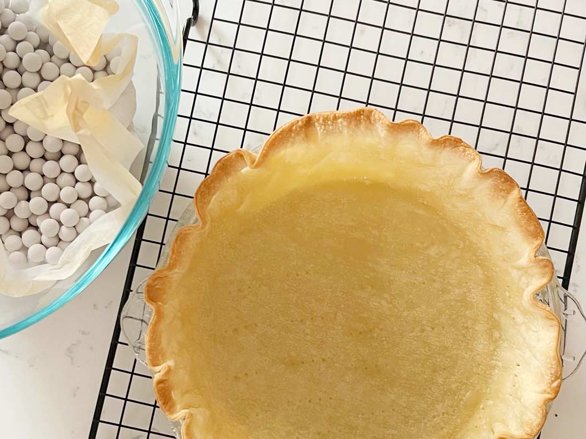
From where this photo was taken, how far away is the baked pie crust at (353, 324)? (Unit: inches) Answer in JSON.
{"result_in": 27}
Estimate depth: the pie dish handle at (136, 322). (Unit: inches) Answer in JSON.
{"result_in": 27}
